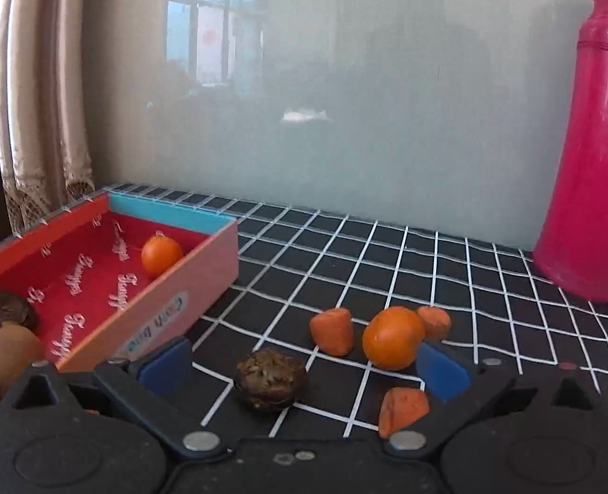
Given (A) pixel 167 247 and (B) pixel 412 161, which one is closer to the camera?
(A) pixel 167 247

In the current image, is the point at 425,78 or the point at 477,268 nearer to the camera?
the point at 477,268

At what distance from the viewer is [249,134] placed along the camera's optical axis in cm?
47.9

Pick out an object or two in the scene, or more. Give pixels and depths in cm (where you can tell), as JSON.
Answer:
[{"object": "small orange chunk", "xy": [402, 410], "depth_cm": 15.6}, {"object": "black checked tablecloth", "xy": [479, 296], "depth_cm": 29.1}, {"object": "pink thermos", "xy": [605, 141]}, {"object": "brown fruit", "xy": [9, 356]}, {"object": "dark wrinkled fruit", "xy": [271, 378], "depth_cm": 17.5}]

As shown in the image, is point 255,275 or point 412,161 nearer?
point 255,275

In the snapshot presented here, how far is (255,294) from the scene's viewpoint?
0.925 ft

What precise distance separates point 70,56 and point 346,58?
468 millimetres

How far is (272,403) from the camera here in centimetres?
17.4

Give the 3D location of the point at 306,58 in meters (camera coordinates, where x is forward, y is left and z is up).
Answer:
(0.408, -0.002, 0.245)

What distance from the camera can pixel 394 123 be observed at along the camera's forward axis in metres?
0.407

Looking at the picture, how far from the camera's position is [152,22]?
446mm

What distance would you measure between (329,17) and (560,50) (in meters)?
0.294

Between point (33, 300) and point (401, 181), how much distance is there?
1.421 feet

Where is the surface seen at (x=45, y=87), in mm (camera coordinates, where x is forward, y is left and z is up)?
(450, 463, 290)

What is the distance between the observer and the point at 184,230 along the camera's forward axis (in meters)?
0.298

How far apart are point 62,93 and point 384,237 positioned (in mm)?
579

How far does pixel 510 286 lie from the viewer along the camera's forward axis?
0.305 metres

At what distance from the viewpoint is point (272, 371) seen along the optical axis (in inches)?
7.01
